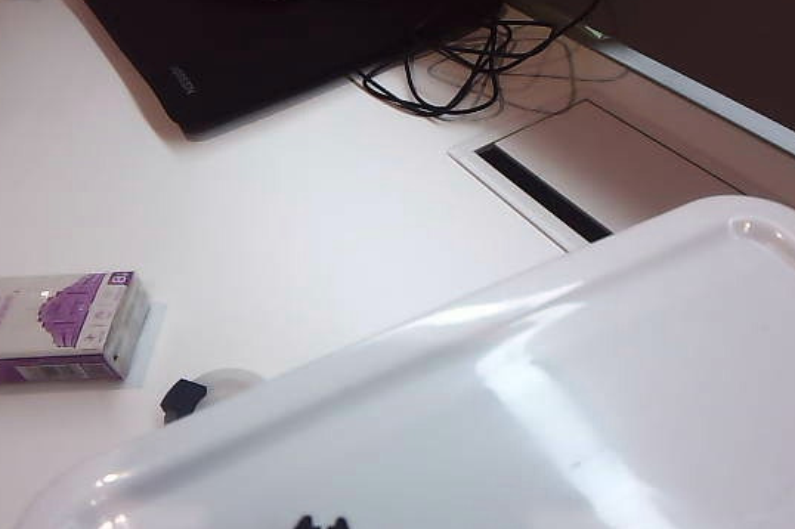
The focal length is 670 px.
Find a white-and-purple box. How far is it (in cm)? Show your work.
Position in the image: (59, 327)
Edge pixels: (49, 277), (53, 380)
Size in pixels = √((53 - 49)² + (380 - 277)²) = 103 px
Physical size ≈ 5.5 cm
Depth = focal length · physical size / size in pixels = 670 · 5.5 / 103 = 35.8 cm
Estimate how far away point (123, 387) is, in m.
0.335
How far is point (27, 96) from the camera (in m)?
0.539
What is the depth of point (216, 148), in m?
0.469
